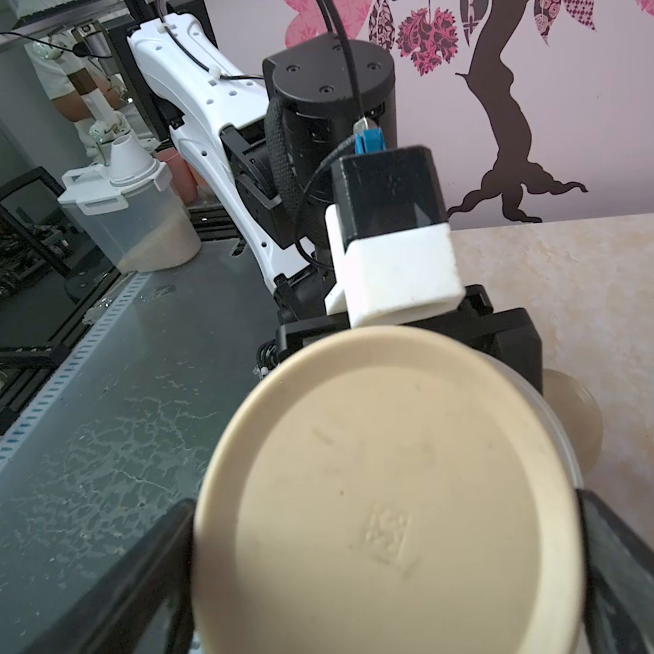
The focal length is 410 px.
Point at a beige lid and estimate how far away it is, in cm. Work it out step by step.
Pixel: (388, 535)
Edges: (200, 497), (575, 497)
Apparent size = 575 − 200 = 375 px
Actual size ≈ 7.7 cm
Distance from the camera = focal length × actual size / apparent size = 410 × 7.7 / 375 = 8.4 cm
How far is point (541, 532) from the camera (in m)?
0.081
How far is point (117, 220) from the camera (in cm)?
71.6
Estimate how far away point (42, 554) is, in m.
0.442
